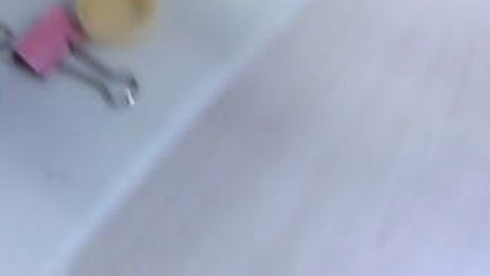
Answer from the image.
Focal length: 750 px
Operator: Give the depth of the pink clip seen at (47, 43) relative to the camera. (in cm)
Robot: Roughly 29.2cm
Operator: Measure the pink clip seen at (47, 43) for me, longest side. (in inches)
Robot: Roughly 1.0in
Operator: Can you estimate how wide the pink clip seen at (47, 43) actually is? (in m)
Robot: Roughly 0.016m
